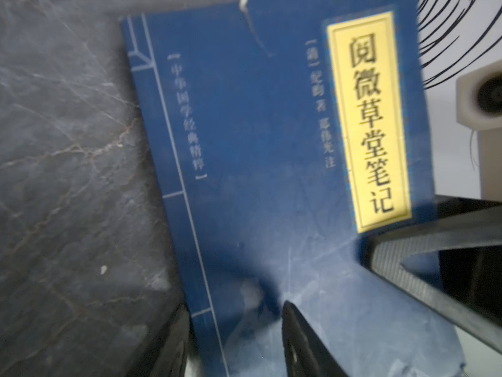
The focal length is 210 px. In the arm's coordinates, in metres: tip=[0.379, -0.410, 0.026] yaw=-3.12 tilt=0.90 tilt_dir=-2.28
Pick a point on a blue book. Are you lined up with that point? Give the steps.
Blue book: pixel (263, 130)
Where the gripper would land, going straight down: (234, 313)
Gap right in the picture ≈ 0.001 m
Gap up in the picture ≈ 0.074 m
Picture right, in the arm's axes = (cos(yaw), sin(yaw)) = (cos(-3.12), sin(-3.12)) = (-1.000, -0.022)
Picture up, in the arm's axes = (-sin(yaw), cos(yaw)) = (0.022, -1.000)
Move = gap right · picture right + gap up · picture up = 0.001 · (-1.000, -0.022) + 0.074 · (0.022, -1.000) = (0.001, -0.074) m
Target = tip + move = (0.379, -0.410) + (0.001, -0.074) = (0.380, -0.484) m
Distance to move = √(0.001² + (-0.074)²) = 0.074 m
Lined up (within 0.02 m)? 0.074 ≥ 0.02, so no
